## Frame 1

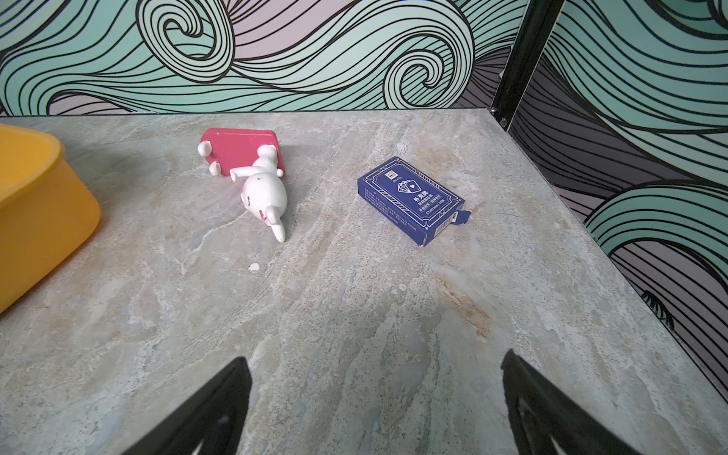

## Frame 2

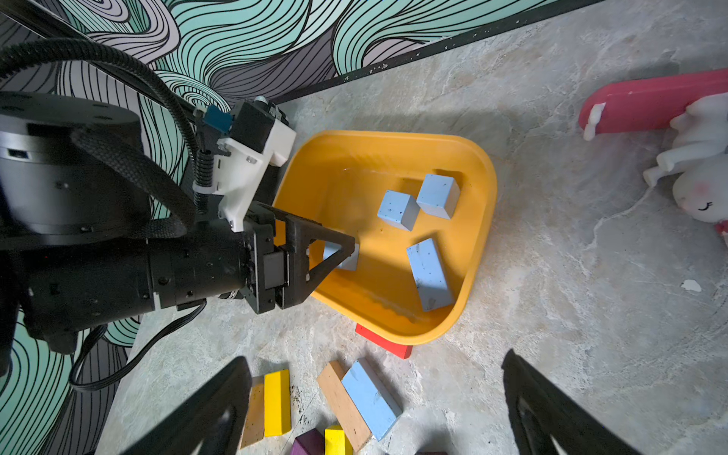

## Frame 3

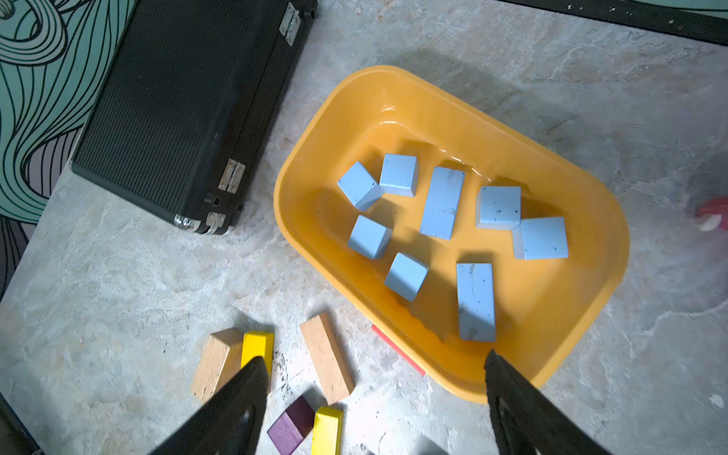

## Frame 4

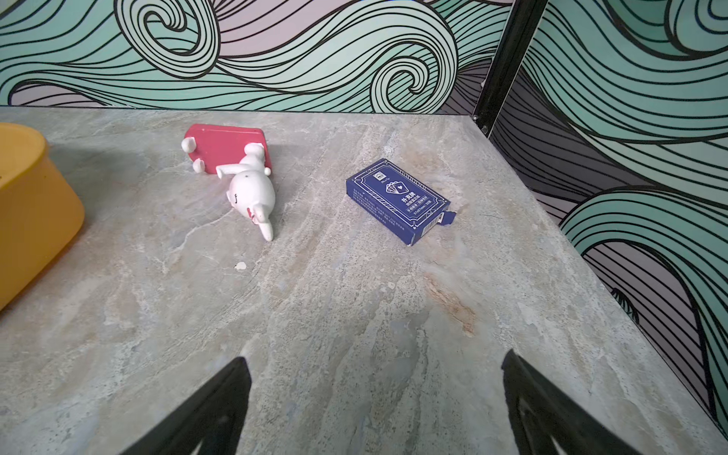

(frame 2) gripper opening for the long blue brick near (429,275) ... 1.1 in
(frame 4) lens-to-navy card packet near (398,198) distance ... 10.2 in
